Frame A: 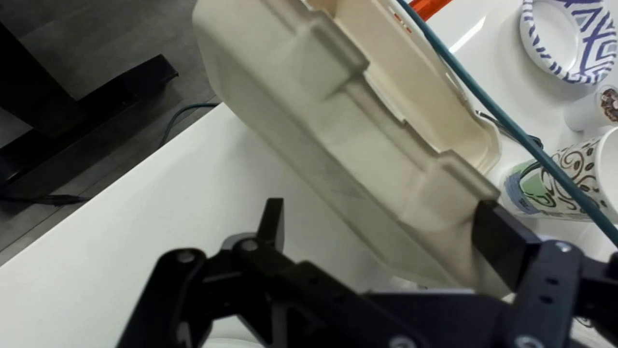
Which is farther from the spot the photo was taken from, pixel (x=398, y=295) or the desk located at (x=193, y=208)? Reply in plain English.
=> It would be the desk located at (x=193, y=208).
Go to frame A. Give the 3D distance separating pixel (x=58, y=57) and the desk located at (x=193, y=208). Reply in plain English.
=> My estimate is 108.7 cm.
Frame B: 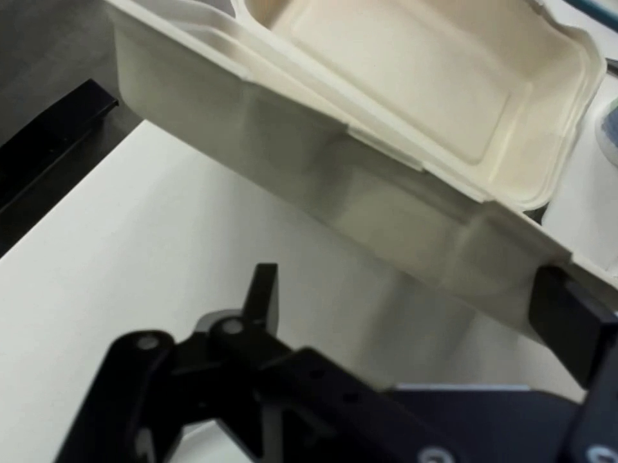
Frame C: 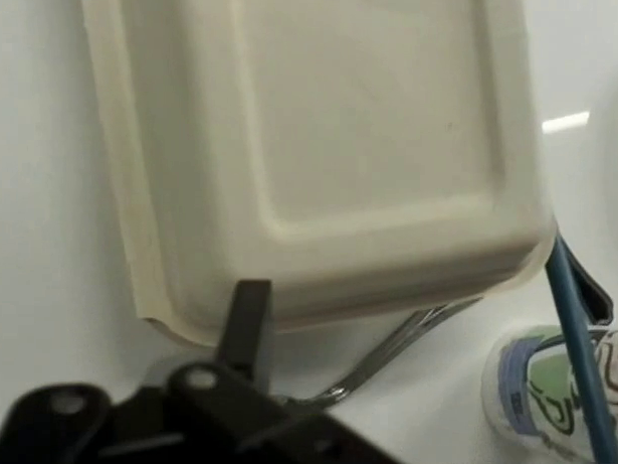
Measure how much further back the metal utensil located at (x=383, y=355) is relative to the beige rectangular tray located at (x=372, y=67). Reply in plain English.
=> Roughly 11.3 cm farther from the camera.
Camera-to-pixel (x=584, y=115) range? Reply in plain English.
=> Close to 39.6 cm.
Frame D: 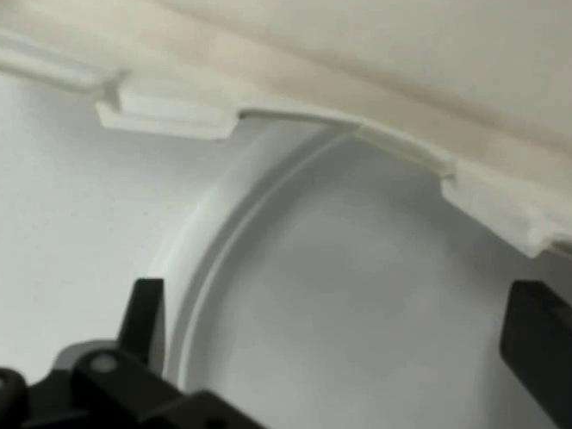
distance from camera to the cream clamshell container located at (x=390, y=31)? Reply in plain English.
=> It's 19.7 cm away.
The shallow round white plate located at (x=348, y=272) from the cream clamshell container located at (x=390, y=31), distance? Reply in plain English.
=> About 7.7 cm apart.
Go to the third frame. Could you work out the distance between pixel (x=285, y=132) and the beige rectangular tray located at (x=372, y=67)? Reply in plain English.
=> That's roughly 3.3 cm.
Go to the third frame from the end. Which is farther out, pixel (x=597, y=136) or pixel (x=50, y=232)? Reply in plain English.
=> Pixel (x=597, y=136) lies farther out.
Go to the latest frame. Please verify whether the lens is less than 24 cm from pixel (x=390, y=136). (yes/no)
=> Yes
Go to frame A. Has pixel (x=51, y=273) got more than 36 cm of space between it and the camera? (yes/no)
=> No
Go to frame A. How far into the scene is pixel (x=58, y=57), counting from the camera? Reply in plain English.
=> Somewhere near 106.6 cm.
